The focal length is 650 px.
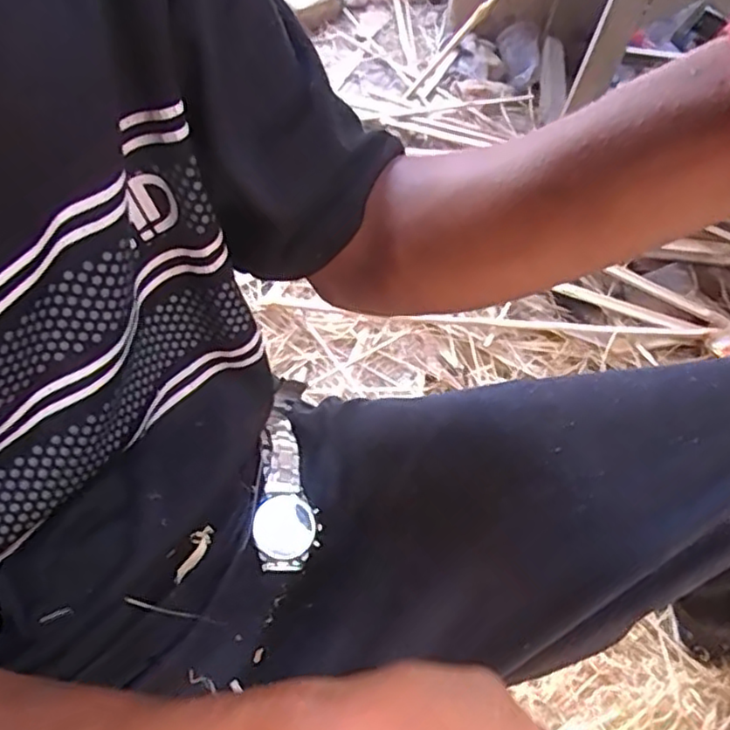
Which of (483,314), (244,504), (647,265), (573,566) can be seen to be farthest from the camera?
(647,265)

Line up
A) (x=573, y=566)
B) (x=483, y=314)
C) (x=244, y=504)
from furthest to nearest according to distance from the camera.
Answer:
1. (x=483, y=314)
2. (x=244, y=504)
3. (x=573, y=566)

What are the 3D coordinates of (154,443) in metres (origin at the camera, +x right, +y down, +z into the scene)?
(-0.113, 0.042, 0.351)

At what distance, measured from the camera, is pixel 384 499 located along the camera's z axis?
1.231 feet

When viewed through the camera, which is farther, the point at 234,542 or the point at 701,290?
the point at 701,290

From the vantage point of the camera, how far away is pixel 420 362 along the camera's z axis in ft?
2.968

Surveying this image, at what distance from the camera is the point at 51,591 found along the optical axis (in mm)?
302

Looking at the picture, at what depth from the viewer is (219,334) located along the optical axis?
13.78 inches

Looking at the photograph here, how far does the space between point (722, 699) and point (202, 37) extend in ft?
2.501

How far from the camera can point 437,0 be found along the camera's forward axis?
1.585m

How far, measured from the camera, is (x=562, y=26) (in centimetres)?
137.8

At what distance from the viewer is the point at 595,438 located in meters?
0.353

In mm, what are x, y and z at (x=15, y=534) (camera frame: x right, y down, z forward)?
(-157, 76, 294)

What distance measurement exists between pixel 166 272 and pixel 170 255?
0.012m

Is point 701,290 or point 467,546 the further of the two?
point 701,290

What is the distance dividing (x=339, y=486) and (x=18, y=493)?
172 millimetres

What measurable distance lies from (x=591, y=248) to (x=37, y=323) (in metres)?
0.217

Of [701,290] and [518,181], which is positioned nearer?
[518,181]

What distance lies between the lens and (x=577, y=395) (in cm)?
36.9

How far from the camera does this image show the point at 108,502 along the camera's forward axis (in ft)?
1.084

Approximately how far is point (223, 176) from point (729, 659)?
0.726 meters

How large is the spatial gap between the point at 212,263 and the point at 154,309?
1.66 inches

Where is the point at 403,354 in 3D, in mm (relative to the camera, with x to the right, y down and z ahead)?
(54, -14, 911)
